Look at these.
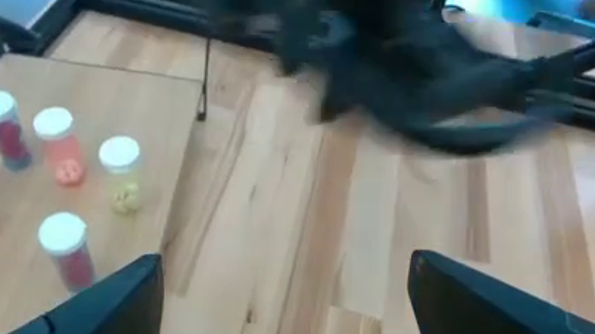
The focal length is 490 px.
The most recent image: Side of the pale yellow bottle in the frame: left.
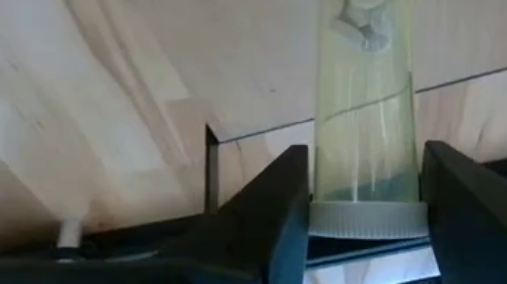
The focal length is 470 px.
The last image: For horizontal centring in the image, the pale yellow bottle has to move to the left.
